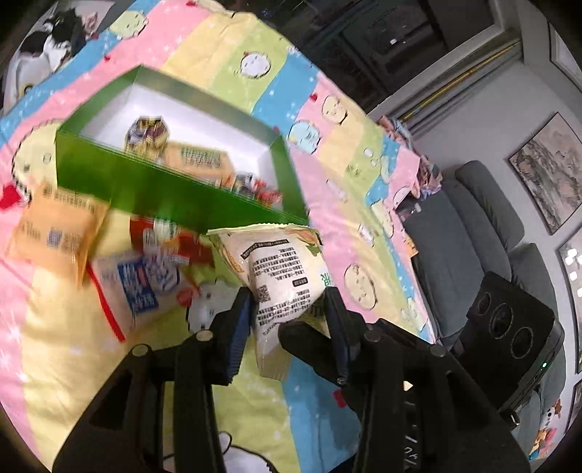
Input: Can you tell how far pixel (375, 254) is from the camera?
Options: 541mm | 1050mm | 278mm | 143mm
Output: 541mm
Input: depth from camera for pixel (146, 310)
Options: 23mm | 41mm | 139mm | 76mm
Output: 139mm
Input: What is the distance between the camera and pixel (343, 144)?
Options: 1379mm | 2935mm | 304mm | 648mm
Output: 648mm
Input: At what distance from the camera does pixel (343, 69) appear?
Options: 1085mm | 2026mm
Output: 1085mm
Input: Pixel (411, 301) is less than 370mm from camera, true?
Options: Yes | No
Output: No
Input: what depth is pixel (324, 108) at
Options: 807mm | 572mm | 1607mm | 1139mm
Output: 572mm
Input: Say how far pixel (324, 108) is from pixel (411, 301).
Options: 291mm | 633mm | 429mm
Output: 633mm
